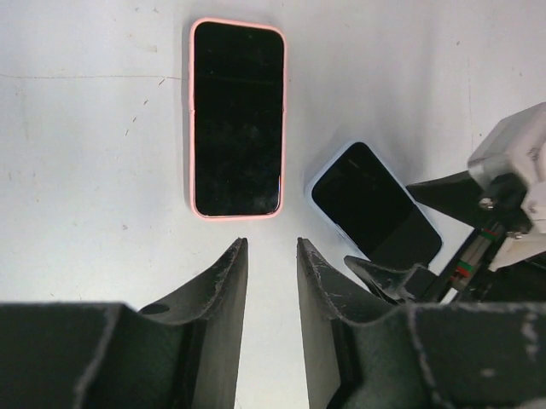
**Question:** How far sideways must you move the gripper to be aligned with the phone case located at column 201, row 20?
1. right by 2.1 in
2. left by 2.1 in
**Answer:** 2. left by 2.1 in

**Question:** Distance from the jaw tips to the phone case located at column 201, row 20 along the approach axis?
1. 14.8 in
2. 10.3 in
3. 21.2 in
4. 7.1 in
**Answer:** 4. 7.1 in

